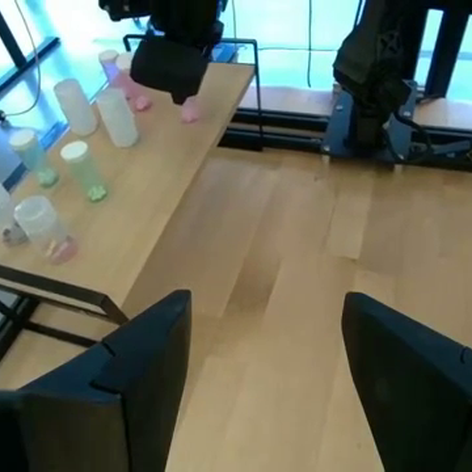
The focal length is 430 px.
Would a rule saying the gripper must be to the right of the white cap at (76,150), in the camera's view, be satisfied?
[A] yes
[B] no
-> A
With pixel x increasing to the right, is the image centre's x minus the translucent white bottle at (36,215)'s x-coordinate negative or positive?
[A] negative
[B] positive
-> B
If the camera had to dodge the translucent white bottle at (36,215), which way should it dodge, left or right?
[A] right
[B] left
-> A
